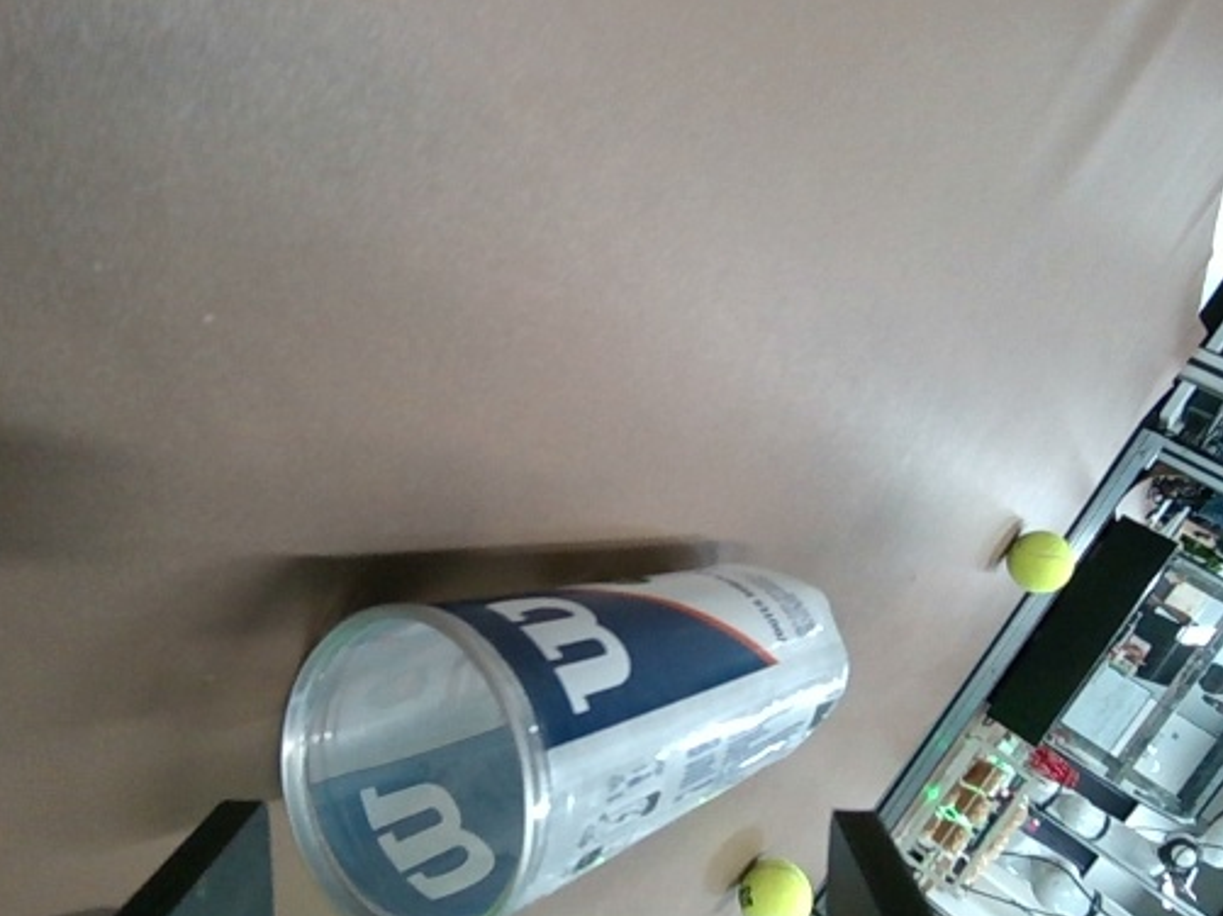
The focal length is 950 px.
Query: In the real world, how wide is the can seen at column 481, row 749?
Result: Best guess: 0.069 m.
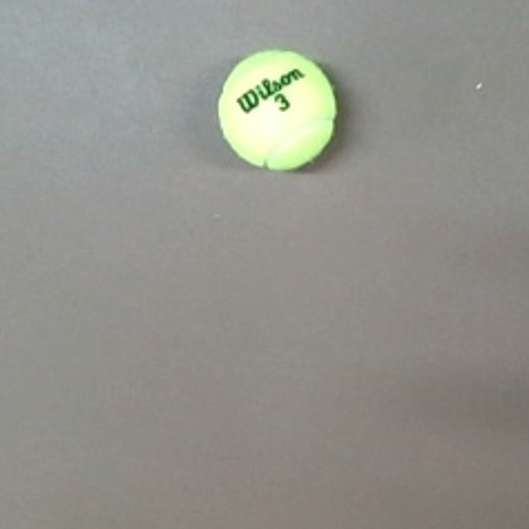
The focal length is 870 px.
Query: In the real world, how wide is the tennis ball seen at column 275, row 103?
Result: Best guess: 0.066 m.
